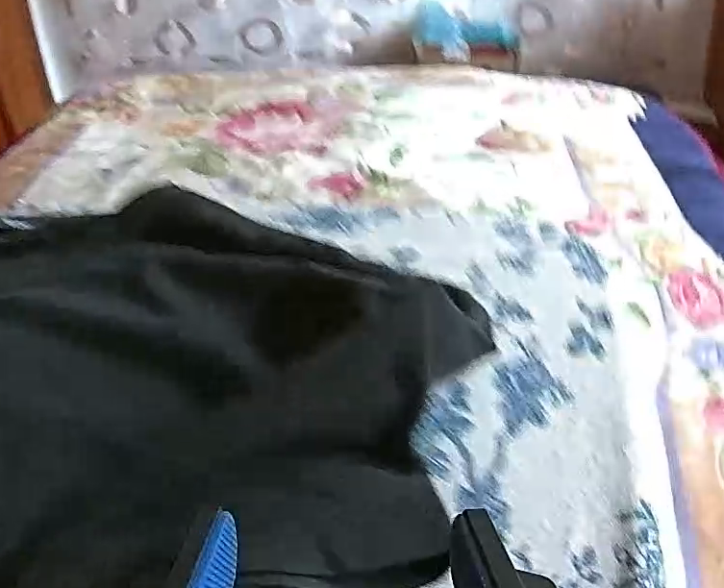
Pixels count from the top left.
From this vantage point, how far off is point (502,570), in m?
0.090 m
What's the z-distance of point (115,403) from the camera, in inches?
9.2 in
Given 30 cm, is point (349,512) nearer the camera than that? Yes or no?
yes
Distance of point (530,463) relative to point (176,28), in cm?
212.3 cm
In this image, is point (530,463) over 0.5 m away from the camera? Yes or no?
no
